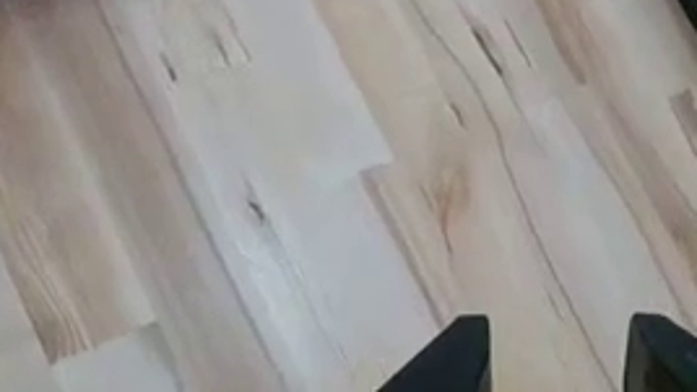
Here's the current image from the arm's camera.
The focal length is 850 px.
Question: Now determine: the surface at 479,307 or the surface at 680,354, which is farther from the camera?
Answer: The surface at 479,307.

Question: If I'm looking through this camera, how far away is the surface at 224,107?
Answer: 41.6 centimetres.

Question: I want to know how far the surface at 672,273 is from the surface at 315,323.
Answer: 20.2 centimetres.

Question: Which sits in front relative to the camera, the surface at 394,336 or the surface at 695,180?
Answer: The surface at 394,336.

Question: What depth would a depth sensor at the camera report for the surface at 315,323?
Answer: 39.3 centimetres.

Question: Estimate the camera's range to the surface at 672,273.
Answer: 45.1 centimetres.

